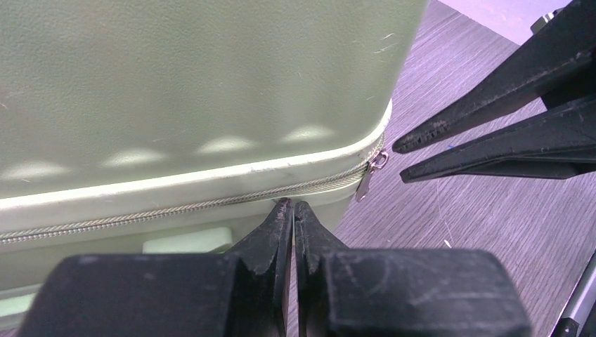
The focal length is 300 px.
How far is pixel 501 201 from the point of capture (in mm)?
299

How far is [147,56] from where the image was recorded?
8.1cm

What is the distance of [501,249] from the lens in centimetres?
27.1

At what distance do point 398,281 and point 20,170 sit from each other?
0.387ft

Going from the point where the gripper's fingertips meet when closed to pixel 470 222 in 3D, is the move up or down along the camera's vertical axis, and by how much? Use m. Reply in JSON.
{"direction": "down", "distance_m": 0.031}

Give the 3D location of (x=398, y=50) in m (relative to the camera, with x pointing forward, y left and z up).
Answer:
(0.098, -0.033, 0.039)

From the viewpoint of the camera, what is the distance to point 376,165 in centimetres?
14.7

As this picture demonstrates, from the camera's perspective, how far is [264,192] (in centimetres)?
12.9

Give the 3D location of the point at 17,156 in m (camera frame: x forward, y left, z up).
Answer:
(0.092, 0.086, 0.004)

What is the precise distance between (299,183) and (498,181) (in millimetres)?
275

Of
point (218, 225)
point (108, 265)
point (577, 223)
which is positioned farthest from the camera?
point (577, 223)

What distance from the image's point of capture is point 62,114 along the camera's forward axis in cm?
8.7

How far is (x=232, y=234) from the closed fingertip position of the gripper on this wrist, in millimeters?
35

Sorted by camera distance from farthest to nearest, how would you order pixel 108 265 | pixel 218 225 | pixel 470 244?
pixel 470 244
pixel 218 225
pixel 108 265

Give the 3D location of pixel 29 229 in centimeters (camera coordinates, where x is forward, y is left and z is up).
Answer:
(10.8, 9.7, -2.1)

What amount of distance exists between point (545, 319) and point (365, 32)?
0.939 ft

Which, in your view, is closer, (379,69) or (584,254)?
(379,69)

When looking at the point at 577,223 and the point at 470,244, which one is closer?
the point at 470,244

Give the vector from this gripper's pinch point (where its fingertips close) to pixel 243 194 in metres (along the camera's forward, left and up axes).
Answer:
(-0.023, 0.020, 0.008)

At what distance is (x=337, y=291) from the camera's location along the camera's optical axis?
0.033 meters

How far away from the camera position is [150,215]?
0.119 m

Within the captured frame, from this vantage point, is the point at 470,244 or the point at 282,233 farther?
the point at 470,244

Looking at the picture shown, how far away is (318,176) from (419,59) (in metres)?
0.354

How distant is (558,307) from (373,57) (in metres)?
0.286

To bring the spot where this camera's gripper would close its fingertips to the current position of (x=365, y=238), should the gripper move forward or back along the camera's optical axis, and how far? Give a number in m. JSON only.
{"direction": "forward", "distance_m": 0.117}

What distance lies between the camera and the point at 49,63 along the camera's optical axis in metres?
0.077

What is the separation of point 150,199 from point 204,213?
0.025 metres
